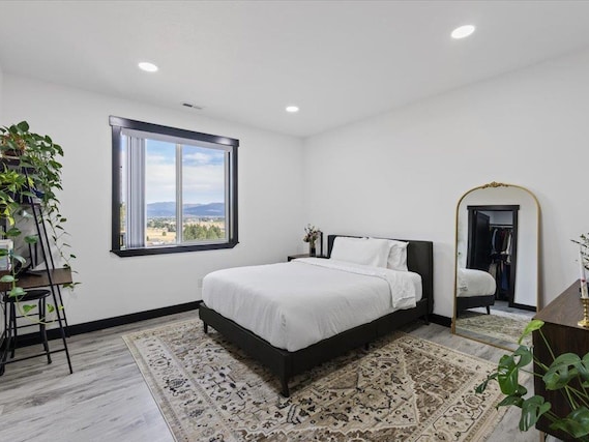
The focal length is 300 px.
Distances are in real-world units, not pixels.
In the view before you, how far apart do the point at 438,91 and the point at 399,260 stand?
201 cm

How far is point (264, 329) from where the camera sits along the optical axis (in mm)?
2296

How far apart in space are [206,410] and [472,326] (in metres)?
2.76

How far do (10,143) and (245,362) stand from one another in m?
2.61

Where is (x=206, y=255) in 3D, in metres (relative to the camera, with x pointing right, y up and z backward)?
(-1.27, -0.49, -4.28)

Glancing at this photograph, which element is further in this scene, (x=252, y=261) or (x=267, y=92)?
(x=252, y=261)

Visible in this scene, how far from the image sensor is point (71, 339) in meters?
3.15

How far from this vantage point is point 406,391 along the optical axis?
7.16ft

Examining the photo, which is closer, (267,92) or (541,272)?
(541,272)

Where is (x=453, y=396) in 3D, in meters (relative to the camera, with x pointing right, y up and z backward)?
(1.14, -1.26, -2.12)

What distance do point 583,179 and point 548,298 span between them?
1091 millimetres

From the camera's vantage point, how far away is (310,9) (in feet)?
6.71

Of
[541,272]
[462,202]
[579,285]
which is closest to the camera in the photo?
[579,285]

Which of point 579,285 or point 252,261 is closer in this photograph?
point 579,285

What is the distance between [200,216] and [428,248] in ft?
10.4

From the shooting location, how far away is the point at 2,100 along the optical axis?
2909 millimetres

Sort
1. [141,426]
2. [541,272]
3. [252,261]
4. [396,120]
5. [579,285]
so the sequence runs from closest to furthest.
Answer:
[141,426], [579,285], [541,272], [396,120], [252,261]

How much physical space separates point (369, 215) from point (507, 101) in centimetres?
203

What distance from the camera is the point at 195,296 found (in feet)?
13.6

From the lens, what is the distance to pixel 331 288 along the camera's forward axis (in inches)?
102

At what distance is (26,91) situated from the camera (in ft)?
9.92

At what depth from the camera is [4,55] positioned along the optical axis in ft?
8.64

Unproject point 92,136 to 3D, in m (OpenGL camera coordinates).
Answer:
(-2.29, 0.96, -3.38)
